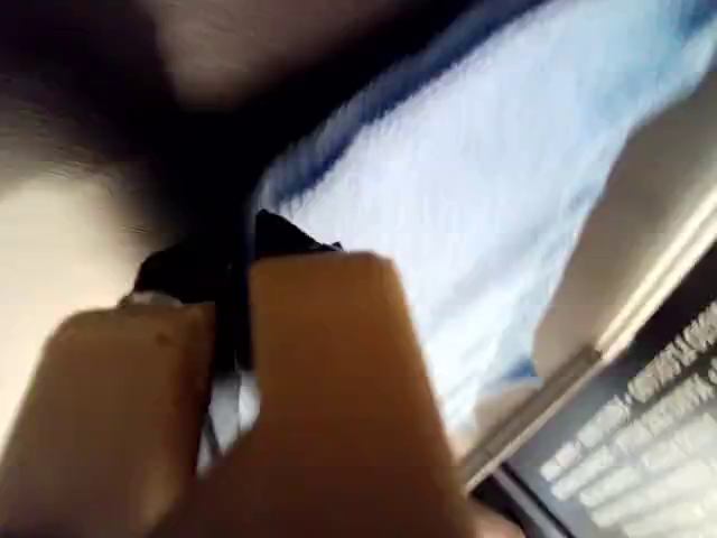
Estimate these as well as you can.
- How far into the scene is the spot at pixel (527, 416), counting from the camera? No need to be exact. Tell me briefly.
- 708 mm from the camera.
